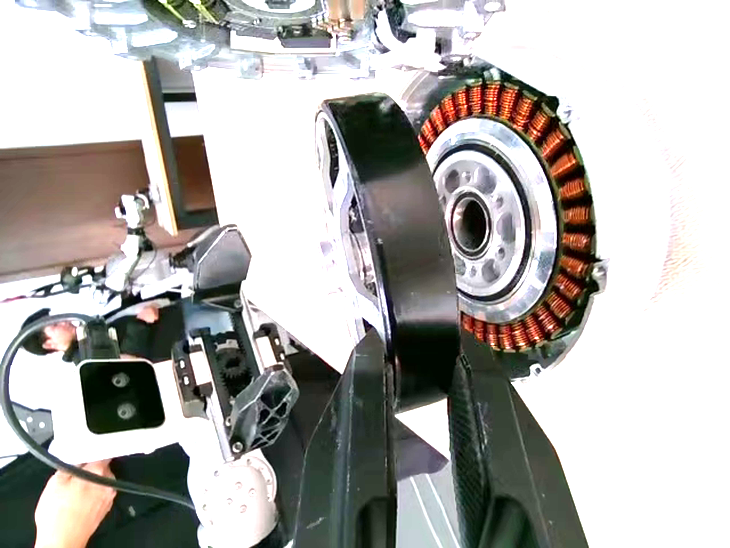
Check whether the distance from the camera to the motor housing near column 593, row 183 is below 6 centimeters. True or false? false
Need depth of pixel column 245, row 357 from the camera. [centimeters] 26.3 centimeters
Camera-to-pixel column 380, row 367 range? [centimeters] 8.0 centimeters
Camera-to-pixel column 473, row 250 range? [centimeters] 13.7 centimeters
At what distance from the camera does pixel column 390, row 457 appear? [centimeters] 6.5 centimeters
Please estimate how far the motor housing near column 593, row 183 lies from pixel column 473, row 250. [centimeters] 4.9 centimeters
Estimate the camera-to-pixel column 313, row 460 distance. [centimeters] 6.7 centimeters
